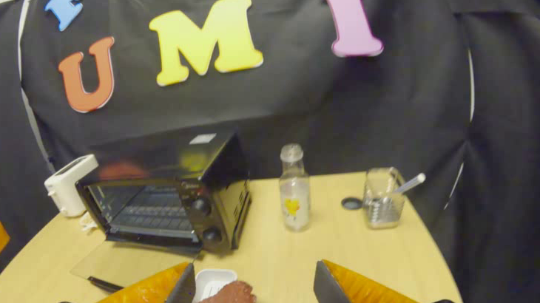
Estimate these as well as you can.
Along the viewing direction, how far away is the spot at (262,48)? 62.4 cm
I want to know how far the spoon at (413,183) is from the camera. 38.6 cm
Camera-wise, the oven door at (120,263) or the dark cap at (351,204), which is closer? the oven door
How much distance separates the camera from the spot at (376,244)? 39.3 cm
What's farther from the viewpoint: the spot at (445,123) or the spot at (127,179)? the spot at (445,123)
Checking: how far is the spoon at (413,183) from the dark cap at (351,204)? 18.4 cm
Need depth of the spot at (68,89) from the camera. 63.5 cm
